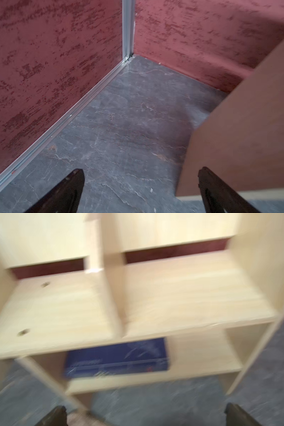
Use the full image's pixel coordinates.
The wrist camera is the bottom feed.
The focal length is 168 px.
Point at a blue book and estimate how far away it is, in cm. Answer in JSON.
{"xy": [117, 359], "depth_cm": 29.4}
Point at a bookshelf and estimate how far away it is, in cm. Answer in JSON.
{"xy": [166, 289], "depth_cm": 25.3}
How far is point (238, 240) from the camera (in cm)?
26.4
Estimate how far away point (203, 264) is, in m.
0.285
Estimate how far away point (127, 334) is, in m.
0.208
